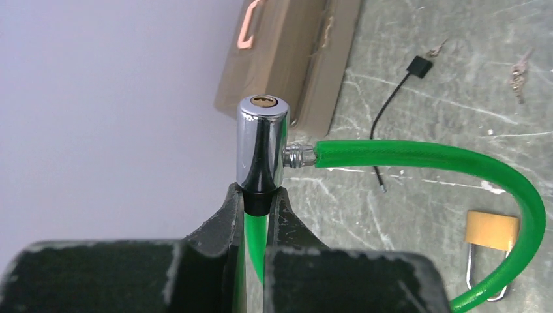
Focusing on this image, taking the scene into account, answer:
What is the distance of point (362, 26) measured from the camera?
654 millimetres

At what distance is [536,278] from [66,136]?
31.40 inches

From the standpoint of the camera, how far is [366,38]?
25.05 inches

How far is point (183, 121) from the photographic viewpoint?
2.307 ft

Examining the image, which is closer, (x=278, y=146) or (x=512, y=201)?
(x=278, y=146)

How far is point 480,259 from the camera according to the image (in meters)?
0.387

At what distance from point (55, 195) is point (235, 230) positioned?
647mm

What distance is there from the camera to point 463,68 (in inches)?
18.21

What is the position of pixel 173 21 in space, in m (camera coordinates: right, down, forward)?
(-0.243, -0.325, 0.662)

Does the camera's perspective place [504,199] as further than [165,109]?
No

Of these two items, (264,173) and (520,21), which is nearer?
(264,173)

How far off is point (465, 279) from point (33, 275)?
49.5cm

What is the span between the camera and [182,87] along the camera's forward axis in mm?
693

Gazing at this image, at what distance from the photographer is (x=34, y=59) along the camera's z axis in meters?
0.520

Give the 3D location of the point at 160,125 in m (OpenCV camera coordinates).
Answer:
(-0.276, -0.078, 0.670)

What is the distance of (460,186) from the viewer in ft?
1.400

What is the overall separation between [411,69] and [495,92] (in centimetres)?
14.0
